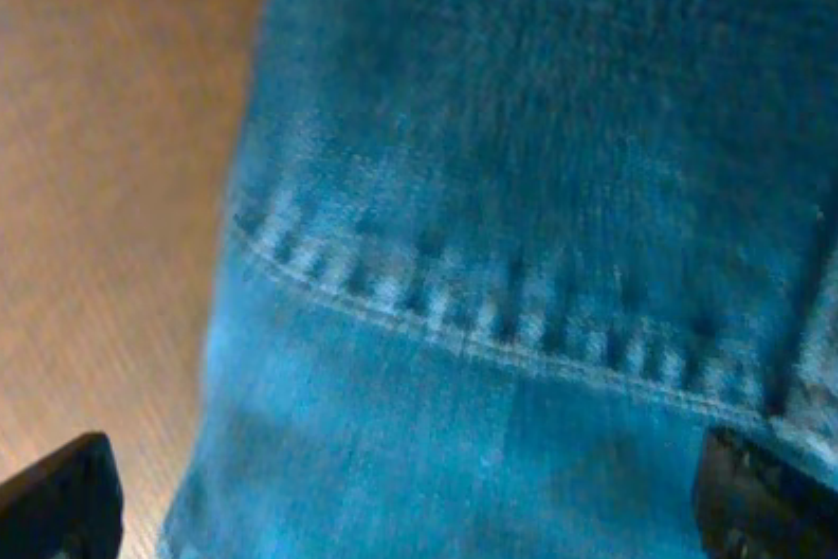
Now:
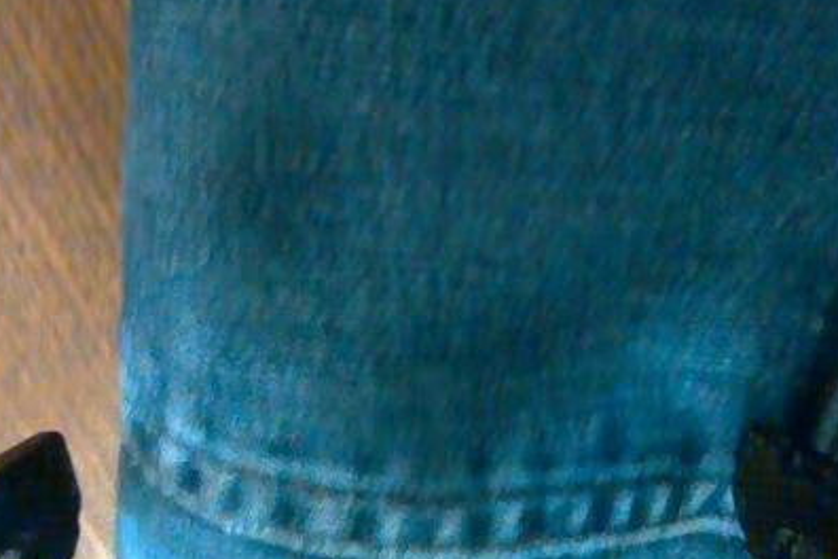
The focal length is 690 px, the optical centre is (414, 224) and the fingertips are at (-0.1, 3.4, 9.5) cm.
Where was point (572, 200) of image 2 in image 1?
[618, 66]
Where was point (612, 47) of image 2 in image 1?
out of view
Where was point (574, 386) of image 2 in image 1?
[605, 234]
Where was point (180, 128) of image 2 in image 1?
out of view
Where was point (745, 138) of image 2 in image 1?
[769, 43]
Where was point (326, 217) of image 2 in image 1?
[425, 48]
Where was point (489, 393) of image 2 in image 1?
[533, 214]
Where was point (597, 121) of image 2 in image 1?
[646, 2]
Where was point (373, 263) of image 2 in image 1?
[456, 88]
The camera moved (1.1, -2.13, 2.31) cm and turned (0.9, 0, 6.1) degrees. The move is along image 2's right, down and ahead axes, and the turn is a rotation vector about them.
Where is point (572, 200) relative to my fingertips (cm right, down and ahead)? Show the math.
In image 1: (618, 66)
Lens distortion: small
Corrected for the turn = (618, 66) rotated by (-0.9, 0, -6.1) degrees = (600, 57)
Disparity in y = 57 − 200 = -143 px
Pixels from centre = 57 − 224 = -167 px
Depth = (focal length × move down − pixels from centre × move ahead) ÷ disparity = (690 × (-2.13) − (-167) × 2.31) ÷ (-143) = (-1469.7 − (-385.77)) ÷ (-143) = -1083.93 ÷ (-143) = 7.6 cm
Right of the camera = (x − centre x) × depth ÷ focal length = (572 − 414) × 7.6 ÷ 690 = 1.7 cm
Down from the camera = (y − centre y) × depth ÷ focal length = (200 − 224) × 7.6 ÷ 690 = -0.3 cm
Offset = (right, down, depth) − fingertips = (1.7, -0.3, 7.6) − (-0.1, 3.4, 9.5) = (1.8, -3.7, -1.9) cm
Would the fingertips close on that exact spot? no
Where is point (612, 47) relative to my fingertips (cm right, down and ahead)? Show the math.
In image 1: out of view, so can't triangulate
Depth ≈ 7.9 cm
Right of the camera = (x − centre x) × depth ÷ focal length = (612 − 414) × 7.9 ÷ 690 = 2.3 cm
Down from the camera = (y − centre y) × depth ÷ focal length = (47 − 224) × 7.9 ÷ 690 = -2.0 cm
Offset = (right, down, depth) − fingertips = (2.3, -2.0, 7.9) − (-0.1, 3.4, 9.5) = (2.4, -5.4, -1.6) cm
Would the fingertips close on that exact spot? no
